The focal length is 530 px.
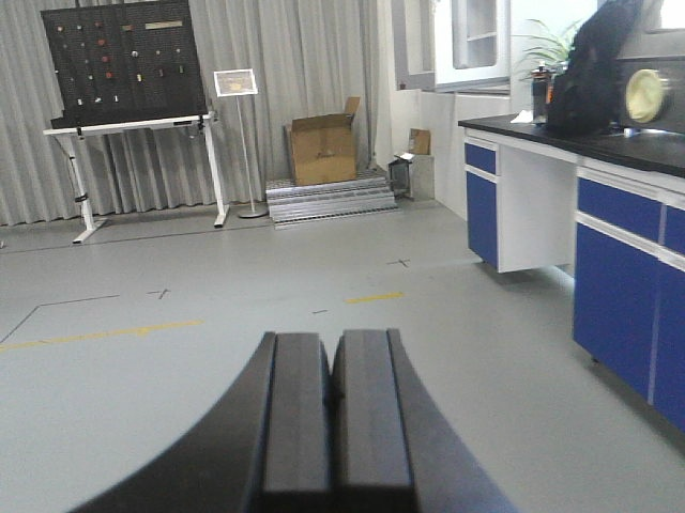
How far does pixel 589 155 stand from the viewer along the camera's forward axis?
5.125 feet

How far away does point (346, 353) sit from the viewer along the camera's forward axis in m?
0.10

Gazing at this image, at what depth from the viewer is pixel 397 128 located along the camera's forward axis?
469.5 cm

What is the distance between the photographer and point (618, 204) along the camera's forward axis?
4.869 ft

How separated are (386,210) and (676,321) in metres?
2.86

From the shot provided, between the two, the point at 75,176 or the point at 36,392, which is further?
the point at 75,176

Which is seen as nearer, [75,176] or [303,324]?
[303,324]

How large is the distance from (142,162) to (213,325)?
2658 mm

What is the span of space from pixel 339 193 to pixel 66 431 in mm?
2771

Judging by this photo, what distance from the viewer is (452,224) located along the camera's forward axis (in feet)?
11.69

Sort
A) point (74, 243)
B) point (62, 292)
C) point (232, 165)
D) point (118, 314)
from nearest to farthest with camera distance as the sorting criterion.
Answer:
point (118, 314) → point (62, 292) → point (74, 243) → point (232, 165)

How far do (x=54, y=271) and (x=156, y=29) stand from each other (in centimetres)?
179.0

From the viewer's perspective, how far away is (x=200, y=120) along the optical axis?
12.632ft

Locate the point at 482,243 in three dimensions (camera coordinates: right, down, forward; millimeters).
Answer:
(755, 49, 2632)

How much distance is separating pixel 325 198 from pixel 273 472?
4017 mm

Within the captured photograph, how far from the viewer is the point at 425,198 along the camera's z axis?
171.36 inches

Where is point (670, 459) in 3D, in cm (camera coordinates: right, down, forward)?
(86.8, 57.8, 135.2)

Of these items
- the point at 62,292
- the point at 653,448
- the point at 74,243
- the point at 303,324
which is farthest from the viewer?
the point at 74,243

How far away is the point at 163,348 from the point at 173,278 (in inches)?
35.01

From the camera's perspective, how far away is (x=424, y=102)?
4386 mm

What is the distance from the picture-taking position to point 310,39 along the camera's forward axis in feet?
14.82

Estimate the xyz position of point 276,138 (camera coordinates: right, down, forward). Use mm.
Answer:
(-481, -855, 4750)

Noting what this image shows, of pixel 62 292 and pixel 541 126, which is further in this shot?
pixel 62 292
